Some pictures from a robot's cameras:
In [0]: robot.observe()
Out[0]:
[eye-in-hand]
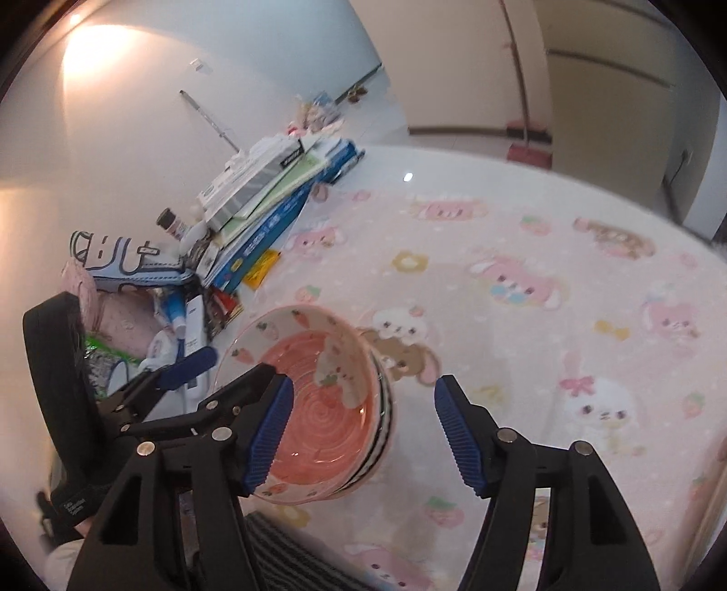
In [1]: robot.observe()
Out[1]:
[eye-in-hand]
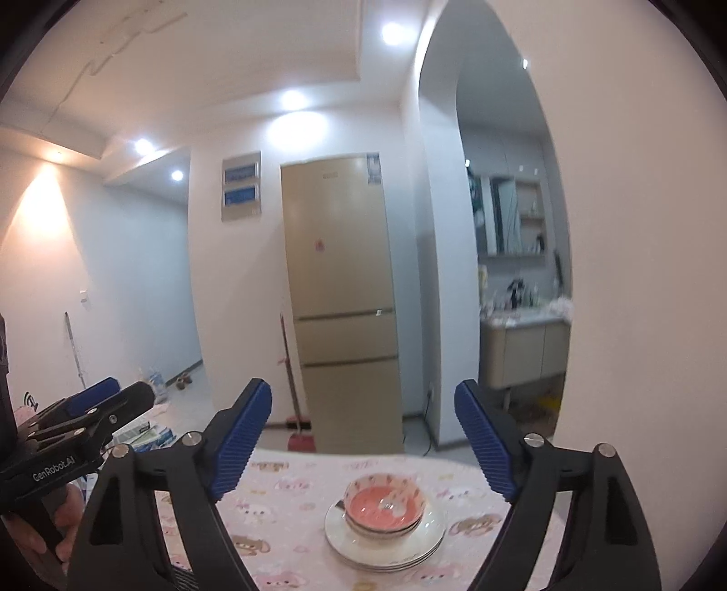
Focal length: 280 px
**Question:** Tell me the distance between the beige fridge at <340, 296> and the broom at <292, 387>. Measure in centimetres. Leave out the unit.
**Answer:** 71.6

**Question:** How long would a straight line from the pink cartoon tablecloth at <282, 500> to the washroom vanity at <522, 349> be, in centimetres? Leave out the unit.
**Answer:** 156.9

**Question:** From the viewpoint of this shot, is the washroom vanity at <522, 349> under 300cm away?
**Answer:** yes

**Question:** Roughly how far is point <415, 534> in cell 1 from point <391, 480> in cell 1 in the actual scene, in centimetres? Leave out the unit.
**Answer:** 12.1

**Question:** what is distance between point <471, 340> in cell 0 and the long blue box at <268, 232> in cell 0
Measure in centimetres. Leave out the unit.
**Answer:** 29.6

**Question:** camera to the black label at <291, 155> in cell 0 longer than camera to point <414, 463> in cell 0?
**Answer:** yes

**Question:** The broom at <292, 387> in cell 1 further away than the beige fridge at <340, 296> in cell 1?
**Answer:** yes

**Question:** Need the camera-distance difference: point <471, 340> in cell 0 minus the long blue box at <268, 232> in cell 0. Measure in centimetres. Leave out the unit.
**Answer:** -15.2

